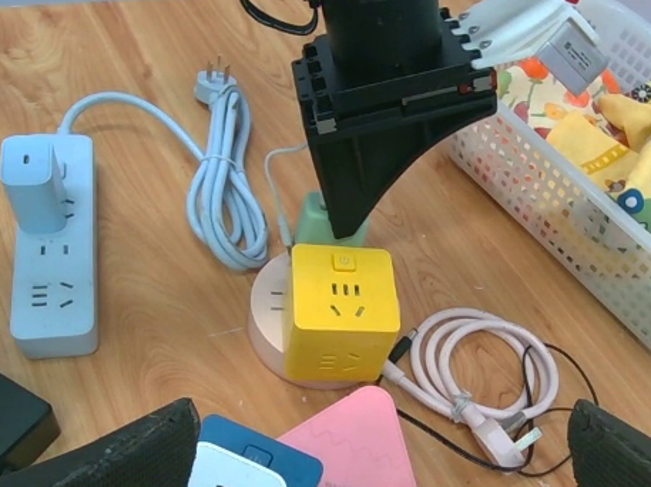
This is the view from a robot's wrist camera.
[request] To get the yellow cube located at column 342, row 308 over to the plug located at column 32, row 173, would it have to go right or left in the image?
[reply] left
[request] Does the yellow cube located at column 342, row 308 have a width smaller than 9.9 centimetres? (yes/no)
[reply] Yes
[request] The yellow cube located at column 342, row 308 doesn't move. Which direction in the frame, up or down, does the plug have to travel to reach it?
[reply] down
